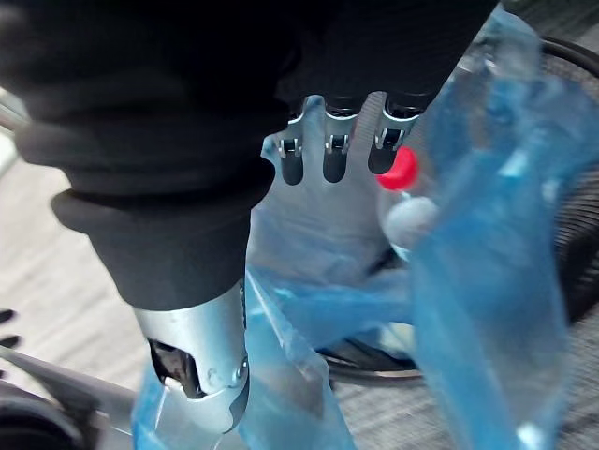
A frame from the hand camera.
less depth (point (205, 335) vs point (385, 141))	point (205, 335)
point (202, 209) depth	5.1 centimeters
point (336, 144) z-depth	14.5 centimeters
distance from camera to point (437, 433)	27.0 centimeters
